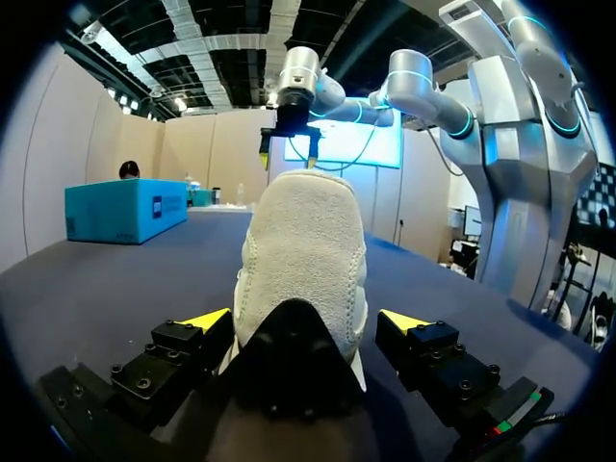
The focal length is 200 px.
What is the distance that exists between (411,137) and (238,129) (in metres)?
2.200

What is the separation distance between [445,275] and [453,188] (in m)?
2.780

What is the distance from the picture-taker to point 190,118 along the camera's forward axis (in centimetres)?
204.0

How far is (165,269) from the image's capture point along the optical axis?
0.245 meters

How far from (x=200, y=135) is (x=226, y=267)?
99.82 inches

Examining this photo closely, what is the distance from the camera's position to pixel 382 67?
9.607ft

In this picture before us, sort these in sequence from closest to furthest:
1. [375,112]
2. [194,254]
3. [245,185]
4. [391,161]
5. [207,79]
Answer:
[194,254] < [375,112] < [391,161] < [245,185] < [207,79]

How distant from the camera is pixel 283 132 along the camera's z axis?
1.361ft

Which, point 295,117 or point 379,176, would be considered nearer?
point 295,117

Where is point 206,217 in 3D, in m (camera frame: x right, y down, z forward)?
(-0.417, -0.077, 0.777)

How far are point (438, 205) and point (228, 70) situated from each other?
5.139 m

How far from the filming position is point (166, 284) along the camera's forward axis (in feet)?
0.678

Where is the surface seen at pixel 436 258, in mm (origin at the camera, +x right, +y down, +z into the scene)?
(1916, 337, 2549)

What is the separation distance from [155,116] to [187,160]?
400.9cm

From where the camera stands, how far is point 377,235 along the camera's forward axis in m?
2.409

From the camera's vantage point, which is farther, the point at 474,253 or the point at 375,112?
the point at 474,253

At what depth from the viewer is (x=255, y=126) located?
210.0 centimetres

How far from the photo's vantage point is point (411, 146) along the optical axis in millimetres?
2222

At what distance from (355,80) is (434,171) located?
118.49 inches

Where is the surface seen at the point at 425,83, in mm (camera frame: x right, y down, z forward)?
(297, -379, 332)

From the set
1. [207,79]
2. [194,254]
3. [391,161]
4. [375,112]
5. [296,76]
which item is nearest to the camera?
[194,254]

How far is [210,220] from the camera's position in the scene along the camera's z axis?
27.31 inches

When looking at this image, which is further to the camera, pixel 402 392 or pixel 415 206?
pixel 415 206
